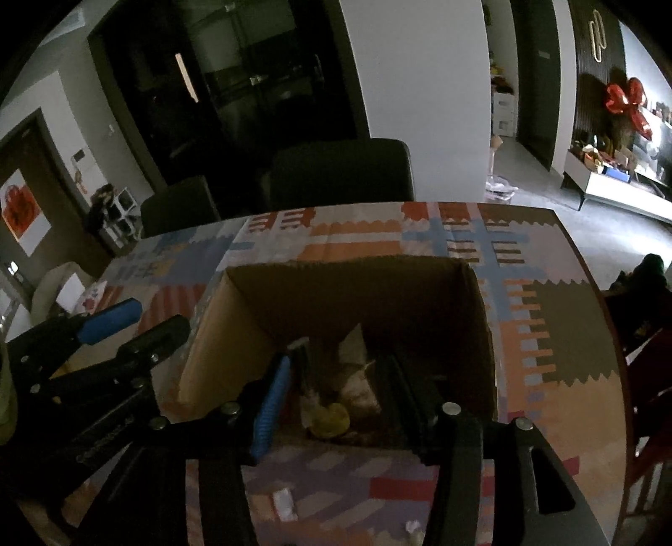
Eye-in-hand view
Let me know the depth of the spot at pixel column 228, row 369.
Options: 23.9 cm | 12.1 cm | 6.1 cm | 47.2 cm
23.9 cm
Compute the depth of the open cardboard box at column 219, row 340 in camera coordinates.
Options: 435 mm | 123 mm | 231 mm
231 mm
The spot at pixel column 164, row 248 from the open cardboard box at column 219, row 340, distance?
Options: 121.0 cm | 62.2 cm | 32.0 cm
62.2 cm
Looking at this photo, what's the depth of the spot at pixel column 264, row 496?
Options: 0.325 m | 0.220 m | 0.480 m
0.220 m
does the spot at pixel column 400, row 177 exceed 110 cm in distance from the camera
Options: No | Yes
No
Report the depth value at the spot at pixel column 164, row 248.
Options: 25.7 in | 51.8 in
25.7 in
